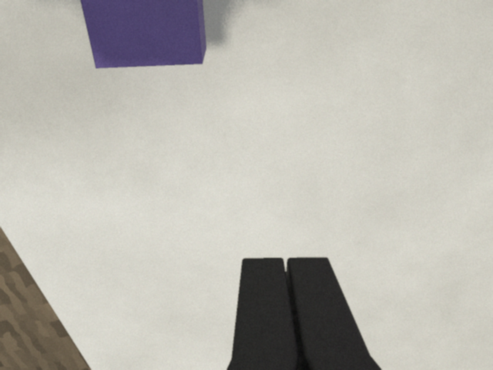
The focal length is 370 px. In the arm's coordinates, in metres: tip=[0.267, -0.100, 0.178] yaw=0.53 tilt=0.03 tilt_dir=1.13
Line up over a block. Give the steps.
Block: pixel (145, 32)
Where the gripper would land: (250, 104)
Offset right in the image ~ -0.043 m
Offset up in the image ~ 0.040 m
Image right, in the arm's axes = (cos(yaw), sin(yaw)) = (cos(0.53), sin(0.53)) = (0.863, 0.506)
Image up, in the arm's axes = (-sin(yaw), cos(yaw)) = (-0.506, 0.863)
Move = offset right * image right + offset up * image up = -0.043 * (0.863, 0.506) + 0.040 * (-0.506, 0.863) = (-0.057, 0.013) m
Goal = tip + move = (0.267, -0.100) + (-0.057, 0.013) = (0.210, -0.087) m
Distance to move = sqrt((-0.057)**2 + 0.013**2) = 0.058 m
Lined up already (within 0.02 m)? 0.058 >= 0.02, so no
